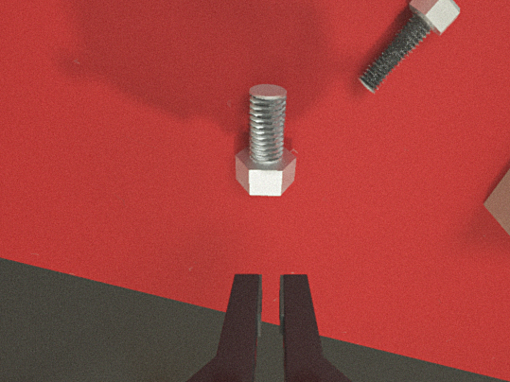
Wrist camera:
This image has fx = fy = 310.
* **the bolt seen at [266, 145] from gripper fingertips:** 6 cm
* **finger-to-spot at pixel [505, 131] gap:** 14 cm
* **claw tip to the bolt seen at [425, 18] distance:** 11 cm
* **axial distance tip to the spot at pixel [343, 92]:** 8 cm
